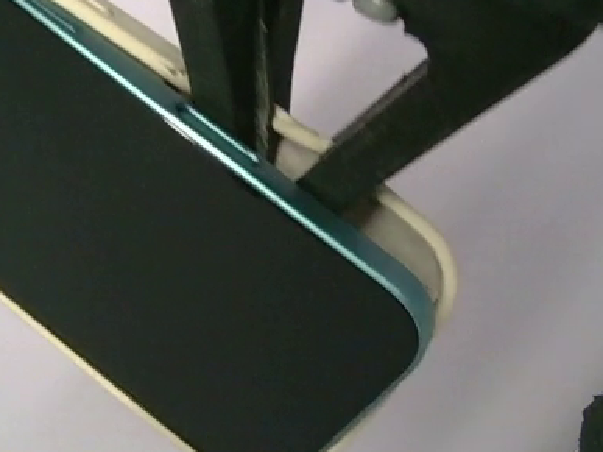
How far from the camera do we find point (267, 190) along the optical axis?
0.118m

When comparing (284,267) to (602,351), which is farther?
(602,351)

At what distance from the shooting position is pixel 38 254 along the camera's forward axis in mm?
145

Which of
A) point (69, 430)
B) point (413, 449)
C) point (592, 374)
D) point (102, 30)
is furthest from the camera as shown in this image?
point (592, 374)

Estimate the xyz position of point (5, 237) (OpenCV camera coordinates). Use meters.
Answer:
(-0.067, 0.003, 0.146)

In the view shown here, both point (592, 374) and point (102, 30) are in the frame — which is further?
point (592, 374)

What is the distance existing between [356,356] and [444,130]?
0.047 m

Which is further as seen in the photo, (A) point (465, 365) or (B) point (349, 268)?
(A) point (465, 365)

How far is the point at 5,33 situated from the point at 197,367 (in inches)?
3.04

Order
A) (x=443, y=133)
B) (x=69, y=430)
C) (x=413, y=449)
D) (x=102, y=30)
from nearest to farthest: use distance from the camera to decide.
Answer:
(x=443, y=133)
(x=102, y=30)
(x=69, y=430)
(x=413, y=449)

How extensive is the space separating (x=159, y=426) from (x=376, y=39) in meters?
0.336

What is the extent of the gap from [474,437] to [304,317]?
0.418 meters

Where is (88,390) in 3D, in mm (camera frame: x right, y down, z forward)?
(-136, 104, 423)

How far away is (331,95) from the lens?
43.3 cm

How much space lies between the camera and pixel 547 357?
1.671ft

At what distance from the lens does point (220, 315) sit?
13.4 centimetres

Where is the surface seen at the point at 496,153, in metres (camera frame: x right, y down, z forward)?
(0.133, -0.050, 0.474)

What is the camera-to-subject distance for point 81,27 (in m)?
0.121

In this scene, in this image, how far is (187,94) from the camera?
4.82 inches

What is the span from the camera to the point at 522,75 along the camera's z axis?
86 mm

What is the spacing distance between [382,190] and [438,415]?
403 millimetres

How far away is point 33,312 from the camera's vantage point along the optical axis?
0.506ft

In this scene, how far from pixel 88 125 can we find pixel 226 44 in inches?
1.35
